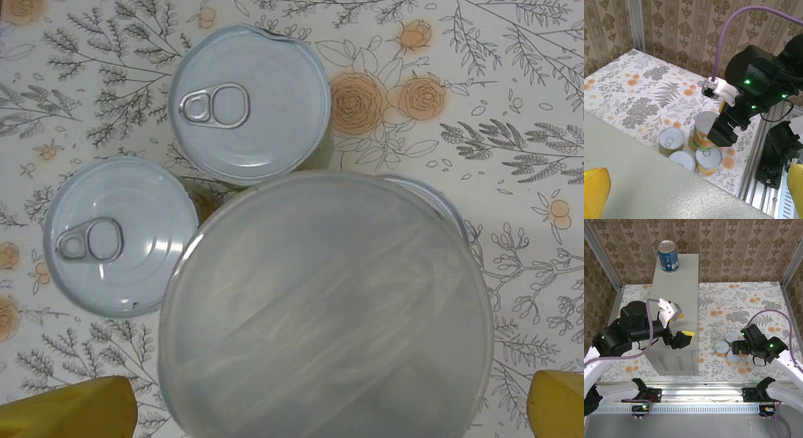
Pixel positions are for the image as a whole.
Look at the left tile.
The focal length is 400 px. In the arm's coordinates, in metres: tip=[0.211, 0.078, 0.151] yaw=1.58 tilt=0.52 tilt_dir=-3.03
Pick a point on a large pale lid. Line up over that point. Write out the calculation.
Large pale lid: pixel (325, 323)
Going straight down, the gripper lands at: (331, 393)
Gap right in the picture ~ -0.001 m
Gap up in the picture ~ 0.017 m
Picture right, in the arm's axes = (cos(yaw), sin(yaw)) = (cos(1.58), sin(1.58)) = (-0.009, 1.000)
Picture up, in the arm's axes = (-sin(yaw), cos(yaw)) = (-1.000, -0.009)
Move = gap right * picture right + gap up * picture up = -0.001 * (-0.009, 1.000) + 0.017 * (-1.000, -0.009) = (-0.017, -0.001) m
Target = tip + move = (0.211, 0.078) + (-0.017, -0.001) = (0.194, 0.077) m
Length of the move = sqrt((-0.017)**2 + (-0.001)**2) = 0.017 m
Lined up to begin with (within 0.02 m)? 0.017 < 0.02, so yes
